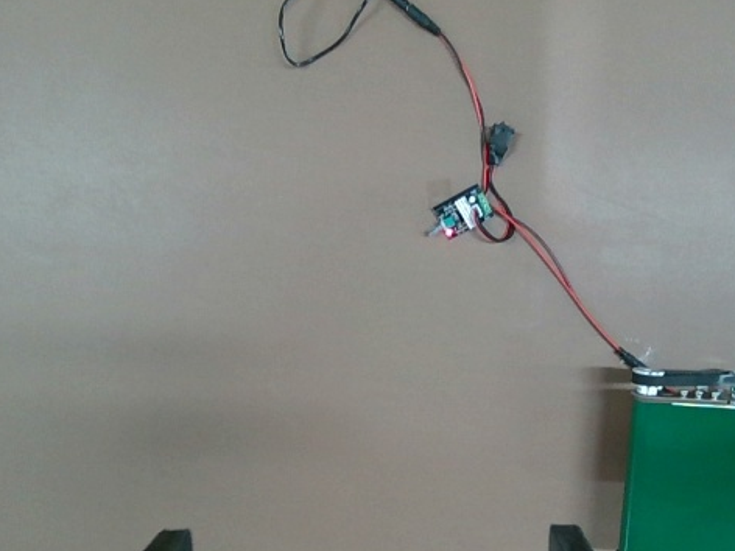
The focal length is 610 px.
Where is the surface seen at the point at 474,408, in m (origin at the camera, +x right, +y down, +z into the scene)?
(0.107, 0.133, 0.592)

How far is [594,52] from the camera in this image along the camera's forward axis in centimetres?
57.1

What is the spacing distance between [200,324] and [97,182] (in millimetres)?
168

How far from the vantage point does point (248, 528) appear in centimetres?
61.2

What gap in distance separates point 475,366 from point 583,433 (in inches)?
5.09

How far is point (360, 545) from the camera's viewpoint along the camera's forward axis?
604 mm

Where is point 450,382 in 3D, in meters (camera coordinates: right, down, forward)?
(0.083, 0.106, 0.592)

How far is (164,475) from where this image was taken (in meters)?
0.616

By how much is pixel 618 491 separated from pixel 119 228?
0.564 m

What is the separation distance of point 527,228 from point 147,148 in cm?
37.4

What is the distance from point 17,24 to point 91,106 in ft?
0.326

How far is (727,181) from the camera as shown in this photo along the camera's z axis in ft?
1.855

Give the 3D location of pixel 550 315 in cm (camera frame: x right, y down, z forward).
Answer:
(18.1, 3.9, 58.3)

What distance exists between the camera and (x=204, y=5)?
59.5cm

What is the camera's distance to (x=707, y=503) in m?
0.510

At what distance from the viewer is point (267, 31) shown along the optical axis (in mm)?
592

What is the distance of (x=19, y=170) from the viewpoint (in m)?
0.613

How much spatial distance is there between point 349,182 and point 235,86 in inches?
5.55
